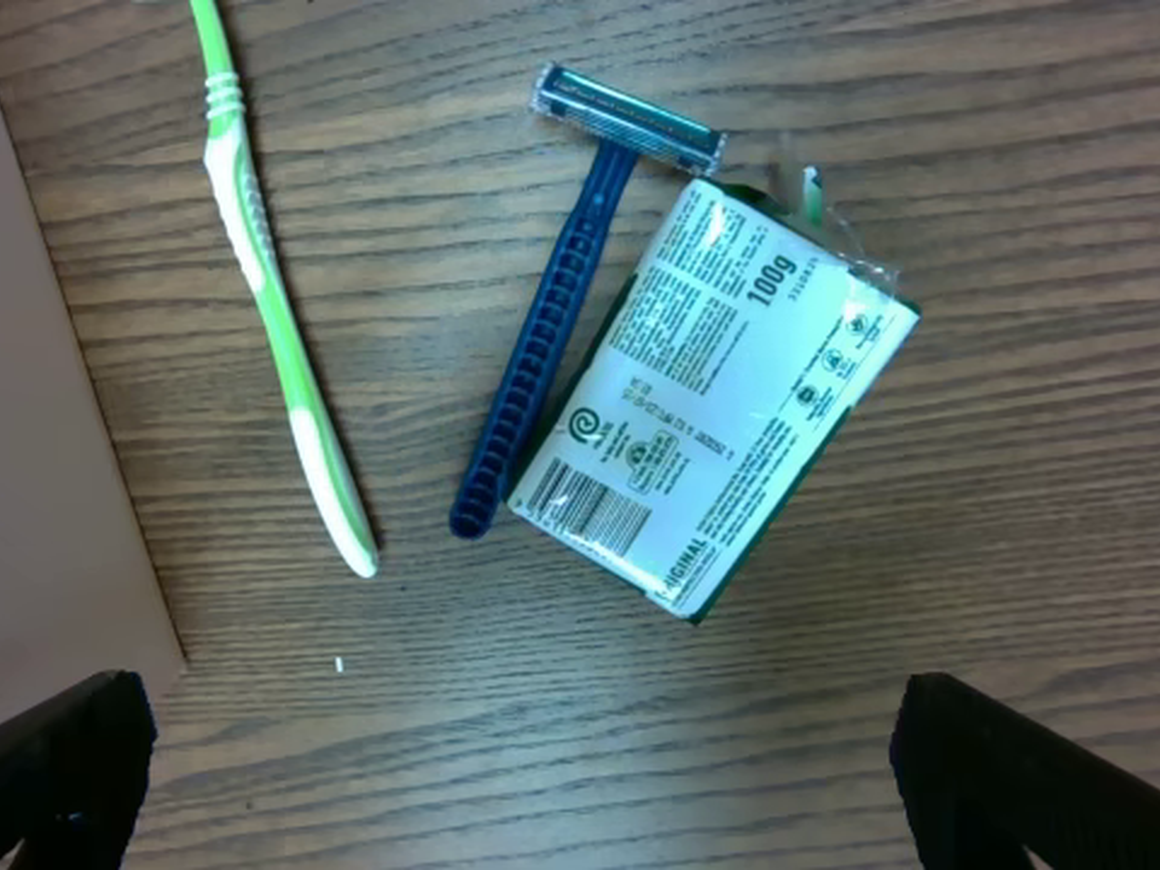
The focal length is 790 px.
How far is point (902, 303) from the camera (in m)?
0.162
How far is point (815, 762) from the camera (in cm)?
21.7
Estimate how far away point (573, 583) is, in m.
0.214
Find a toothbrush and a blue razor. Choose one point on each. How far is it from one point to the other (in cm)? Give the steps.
Toothbrush: pixel (230, 158), depth ≈ 18.9 cm
Blue razor: pixel (639, 129), depth ≈ 17.2 cm
Difference across the image ≈ 9.6 cm
Depth difference = 18.9 − 17.2 = 1.7 cm
Distance = √(difference across the image² + depth difference²) = √(9.6² + 1.7²) = 9.7 cm
